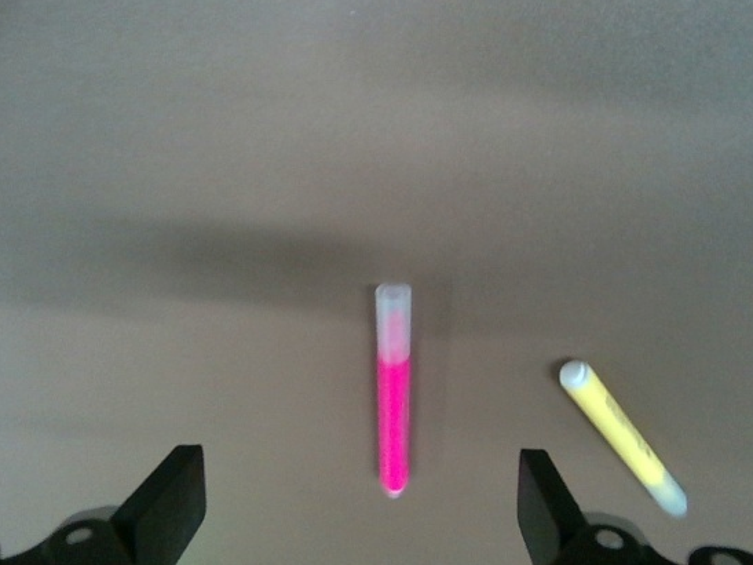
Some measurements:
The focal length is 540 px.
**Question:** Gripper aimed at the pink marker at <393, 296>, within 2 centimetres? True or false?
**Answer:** False.

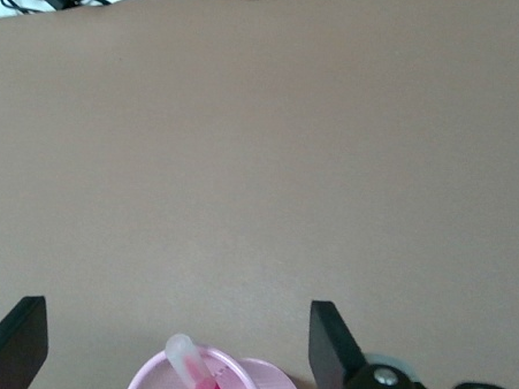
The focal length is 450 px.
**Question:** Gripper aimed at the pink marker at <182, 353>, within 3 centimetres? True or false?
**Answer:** False.

